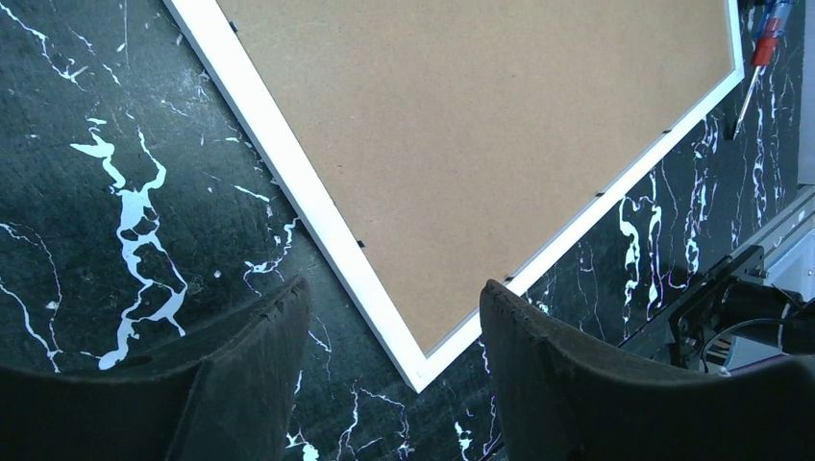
the brown board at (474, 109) distance along gripper axis = 0.130m
the brown board horizontal offset from tool tip = right by 0.046m
